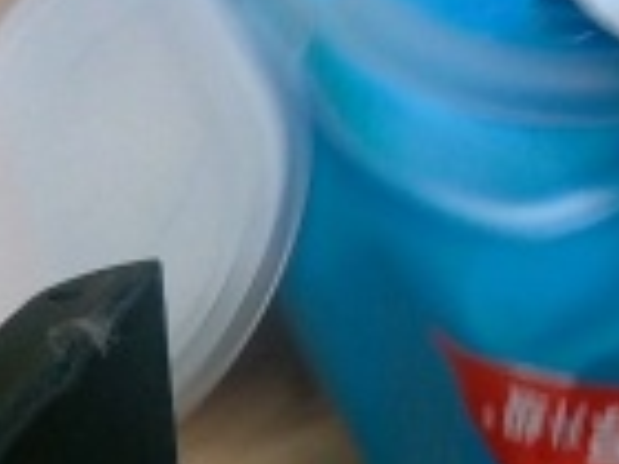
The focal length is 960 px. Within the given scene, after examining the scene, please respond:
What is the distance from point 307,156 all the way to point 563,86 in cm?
3.3

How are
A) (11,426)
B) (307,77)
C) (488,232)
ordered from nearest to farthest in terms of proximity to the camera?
(11,426), (488,232), (307,77)

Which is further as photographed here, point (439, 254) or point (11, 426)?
point (439, 254)

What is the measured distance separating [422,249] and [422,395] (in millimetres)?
15

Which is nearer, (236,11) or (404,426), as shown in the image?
(404,426)

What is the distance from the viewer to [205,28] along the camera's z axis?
0.136 m

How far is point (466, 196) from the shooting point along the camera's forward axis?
0.098 metres

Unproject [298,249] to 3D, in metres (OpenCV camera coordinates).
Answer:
(-0.001, 0.002, 0.122)

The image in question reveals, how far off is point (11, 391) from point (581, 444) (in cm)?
5.0

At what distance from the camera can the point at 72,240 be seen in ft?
0.449

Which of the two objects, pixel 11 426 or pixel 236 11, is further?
pixel 236 11

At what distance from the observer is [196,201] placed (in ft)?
0.414

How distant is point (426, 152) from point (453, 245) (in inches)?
0.44

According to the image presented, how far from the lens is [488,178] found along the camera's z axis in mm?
98

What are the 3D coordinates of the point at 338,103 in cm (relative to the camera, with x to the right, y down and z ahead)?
(0.4, -1.5, 11.2)

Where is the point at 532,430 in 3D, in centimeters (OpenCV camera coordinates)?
(2.1, 1.9, 8.9)

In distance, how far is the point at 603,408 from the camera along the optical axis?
8.7 centimetres

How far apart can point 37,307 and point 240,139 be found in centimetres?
4.3

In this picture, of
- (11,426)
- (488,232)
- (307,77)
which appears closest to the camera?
(11,426)

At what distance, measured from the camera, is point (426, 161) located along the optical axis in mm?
101

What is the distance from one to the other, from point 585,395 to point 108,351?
0.043 m

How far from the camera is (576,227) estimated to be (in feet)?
0.303

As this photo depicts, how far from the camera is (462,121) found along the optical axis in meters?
0.102
